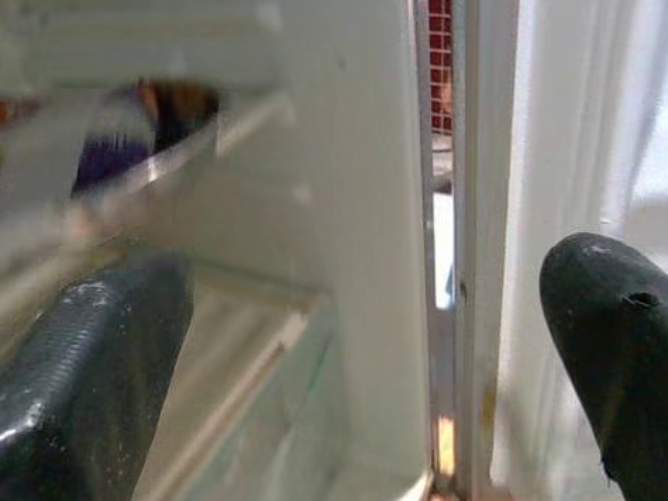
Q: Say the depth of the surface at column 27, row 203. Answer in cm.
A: 23.1 cm from the camera.
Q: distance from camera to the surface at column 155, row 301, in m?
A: About 0.084 m from the camera.
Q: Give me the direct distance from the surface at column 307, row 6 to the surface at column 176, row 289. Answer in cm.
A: I get 30.3 cm.
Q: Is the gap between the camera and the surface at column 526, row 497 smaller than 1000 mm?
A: yes
